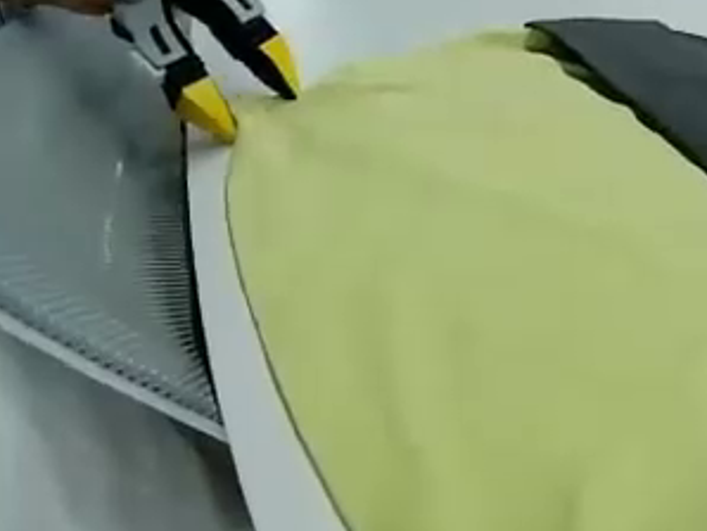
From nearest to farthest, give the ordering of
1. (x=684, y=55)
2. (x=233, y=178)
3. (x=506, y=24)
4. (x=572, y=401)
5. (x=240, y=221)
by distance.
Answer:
1. (x=572, y=401)
2. (x=240, y=221)
3. (x=233, y=178)
4. (x=684, y=55)
5. (x=506, y=24)

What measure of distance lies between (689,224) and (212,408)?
0.670 feet

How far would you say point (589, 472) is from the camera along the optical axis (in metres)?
0.115

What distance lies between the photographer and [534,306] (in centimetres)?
16.0

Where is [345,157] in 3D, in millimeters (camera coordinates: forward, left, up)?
(253, 6, 55)

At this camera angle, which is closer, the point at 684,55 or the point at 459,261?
the point at 459,261

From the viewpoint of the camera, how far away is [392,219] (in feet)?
0.685

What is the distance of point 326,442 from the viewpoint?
0.144m

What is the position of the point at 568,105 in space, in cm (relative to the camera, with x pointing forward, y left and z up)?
(25.7, -11.4, 9.6)

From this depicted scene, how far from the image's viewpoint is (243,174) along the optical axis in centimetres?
26.7

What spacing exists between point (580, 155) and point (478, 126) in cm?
5.6

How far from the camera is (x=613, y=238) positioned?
177 millimetres

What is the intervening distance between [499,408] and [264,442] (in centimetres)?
7.4

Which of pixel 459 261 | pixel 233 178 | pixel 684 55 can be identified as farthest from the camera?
pixel 684 55

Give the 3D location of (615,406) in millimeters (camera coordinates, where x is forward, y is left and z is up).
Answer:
(127, -76, -40)

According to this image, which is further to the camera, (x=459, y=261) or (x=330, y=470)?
(x=459, y=261)

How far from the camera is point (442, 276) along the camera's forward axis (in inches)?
7.06

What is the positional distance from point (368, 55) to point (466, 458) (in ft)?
1.044

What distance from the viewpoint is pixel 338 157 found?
0.836ft

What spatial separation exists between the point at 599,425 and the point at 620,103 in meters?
0.213

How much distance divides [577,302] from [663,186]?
0.289ft

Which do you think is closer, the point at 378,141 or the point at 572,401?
the point at 572,401

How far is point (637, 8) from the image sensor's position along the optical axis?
417 millimetres
